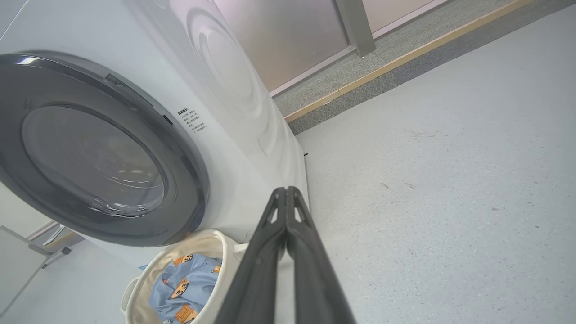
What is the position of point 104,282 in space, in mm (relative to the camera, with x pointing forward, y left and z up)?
(1087, 922, -617)

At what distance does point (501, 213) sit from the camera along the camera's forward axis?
0.46 metres

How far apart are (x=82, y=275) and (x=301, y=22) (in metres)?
1.94

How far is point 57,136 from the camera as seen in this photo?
453 mm

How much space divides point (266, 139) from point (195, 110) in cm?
23.6

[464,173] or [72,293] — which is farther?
[72,293]

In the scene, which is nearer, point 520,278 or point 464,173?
point 520,278

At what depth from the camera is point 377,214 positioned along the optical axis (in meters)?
0.61

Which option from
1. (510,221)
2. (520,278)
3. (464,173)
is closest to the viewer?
(520,278)

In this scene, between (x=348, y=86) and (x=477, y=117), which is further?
(x=348, y=86)

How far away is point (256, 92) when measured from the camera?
68.3 centimetres

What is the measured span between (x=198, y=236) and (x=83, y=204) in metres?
0.30

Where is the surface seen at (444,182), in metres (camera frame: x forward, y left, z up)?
(0.578, -0.421, -0.058)

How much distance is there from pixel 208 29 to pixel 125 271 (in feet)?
3.85

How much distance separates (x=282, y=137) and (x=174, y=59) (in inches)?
16.85

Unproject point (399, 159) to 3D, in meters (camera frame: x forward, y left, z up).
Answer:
(0.713, -0.369, 0.005)

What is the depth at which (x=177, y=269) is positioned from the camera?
20.73 inches

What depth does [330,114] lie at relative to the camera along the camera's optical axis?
3.641 ft

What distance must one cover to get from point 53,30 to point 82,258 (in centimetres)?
173.7

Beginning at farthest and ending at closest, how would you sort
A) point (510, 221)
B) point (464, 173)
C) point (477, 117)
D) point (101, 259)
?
point (101, 259) > point (477, 117) > point (464, 173) > point (510, 221)

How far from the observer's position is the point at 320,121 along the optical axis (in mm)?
1129

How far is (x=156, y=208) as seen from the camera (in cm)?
53.9

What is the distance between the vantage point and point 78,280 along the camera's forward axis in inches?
48.99
